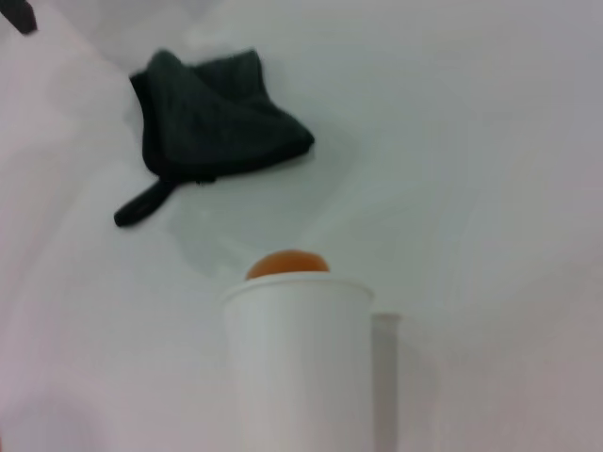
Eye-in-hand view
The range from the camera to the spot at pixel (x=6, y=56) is 0.473 metres.
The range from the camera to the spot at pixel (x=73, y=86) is 0.441 metres.
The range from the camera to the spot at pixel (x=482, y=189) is 0.338 metres.
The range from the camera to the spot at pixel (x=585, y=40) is 0.385 metres.
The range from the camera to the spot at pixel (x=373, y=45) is 0.414 metres.
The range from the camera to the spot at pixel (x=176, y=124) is 0.385 metres.
